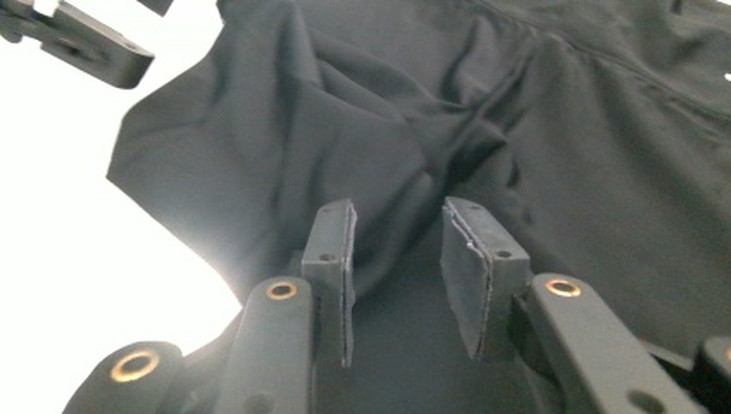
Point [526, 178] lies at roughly 17.8 centimeters from the camera.
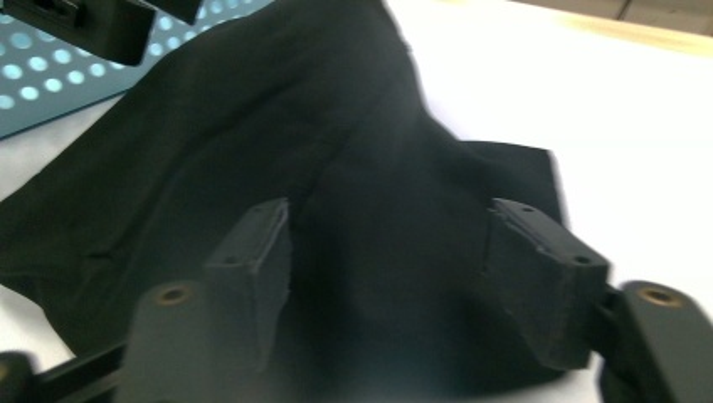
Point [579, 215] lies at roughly 16.7 centimeters from the camera.
